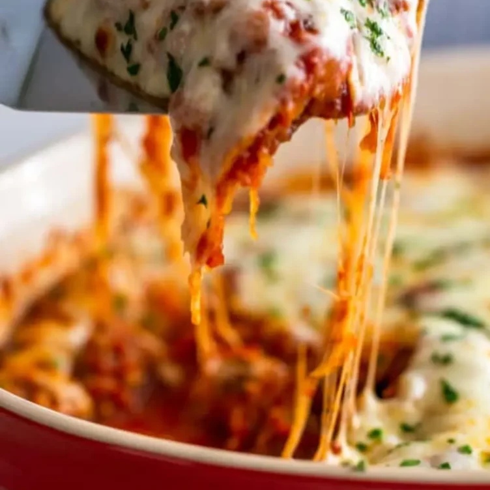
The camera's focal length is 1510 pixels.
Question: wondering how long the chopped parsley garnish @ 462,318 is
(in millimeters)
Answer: 15 mm.

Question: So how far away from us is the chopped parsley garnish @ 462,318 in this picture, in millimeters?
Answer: 486 mm.

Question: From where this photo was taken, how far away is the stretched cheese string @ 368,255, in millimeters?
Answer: 416 mm.

